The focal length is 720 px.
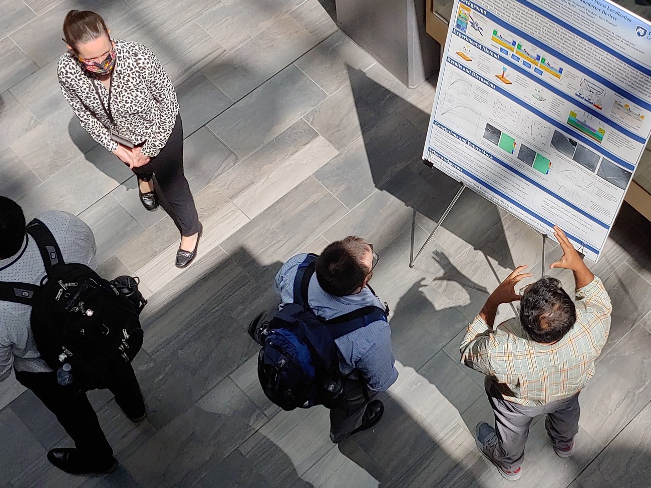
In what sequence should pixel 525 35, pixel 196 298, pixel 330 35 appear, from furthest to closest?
1. pixel 330 35
2. pixel 196 298
3. pixel 525 35

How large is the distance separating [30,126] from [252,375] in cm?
202

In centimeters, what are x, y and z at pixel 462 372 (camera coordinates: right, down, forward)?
(63, 59, 328)

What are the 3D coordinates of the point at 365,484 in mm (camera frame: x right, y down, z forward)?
(174, 1036, 3094)

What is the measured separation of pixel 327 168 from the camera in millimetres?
3854

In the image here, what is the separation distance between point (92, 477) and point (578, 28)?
2670mm

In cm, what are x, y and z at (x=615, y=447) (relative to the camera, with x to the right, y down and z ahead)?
(124, 87, 307)

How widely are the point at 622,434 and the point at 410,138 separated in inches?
71.1

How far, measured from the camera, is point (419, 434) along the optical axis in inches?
125

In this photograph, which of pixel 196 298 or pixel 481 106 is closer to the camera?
pixel 481 106

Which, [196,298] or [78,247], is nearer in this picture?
[78,247]

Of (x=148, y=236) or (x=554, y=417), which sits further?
(x=148, y=236)

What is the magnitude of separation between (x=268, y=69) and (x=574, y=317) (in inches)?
102

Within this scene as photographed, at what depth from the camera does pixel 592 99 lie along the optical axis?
7.53 feet

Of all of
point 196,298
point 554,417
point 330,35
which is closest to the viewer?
point 554,417

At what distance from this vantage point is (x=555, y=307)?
220 centimetres

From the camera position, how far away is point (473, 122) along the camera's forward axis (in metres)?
2.75

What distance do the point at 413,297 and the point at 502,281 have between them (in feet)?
1.42

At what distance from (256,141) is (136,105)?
1.14 metres

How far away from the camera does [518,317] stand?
7.98ft

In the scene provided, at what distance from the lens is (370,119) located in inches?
157

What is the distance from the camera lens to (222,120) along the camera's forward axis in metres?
4.07

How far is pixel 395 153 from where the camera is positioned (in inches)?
152
